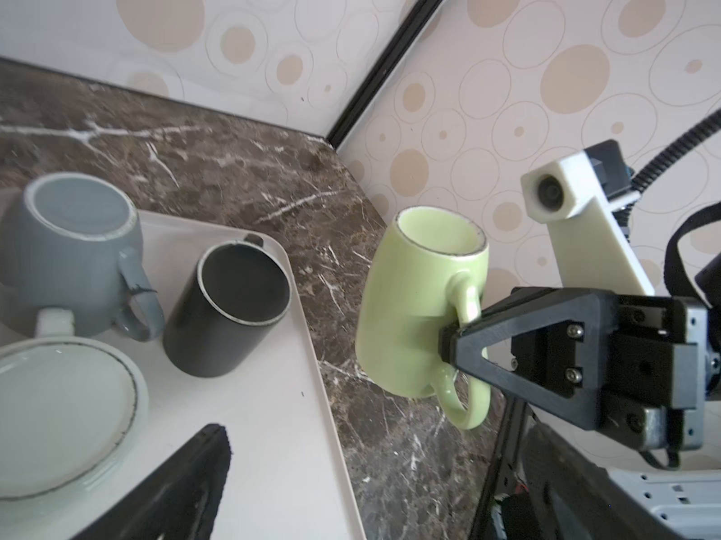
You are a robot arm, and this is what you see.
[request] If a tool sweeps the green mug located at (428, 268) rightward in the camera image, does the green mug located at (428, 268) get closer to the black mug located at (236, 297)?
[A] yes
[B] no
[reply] B
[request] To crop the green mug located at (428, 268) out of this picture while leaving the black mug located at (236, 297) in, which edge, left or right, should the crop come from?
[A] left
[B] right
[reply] B
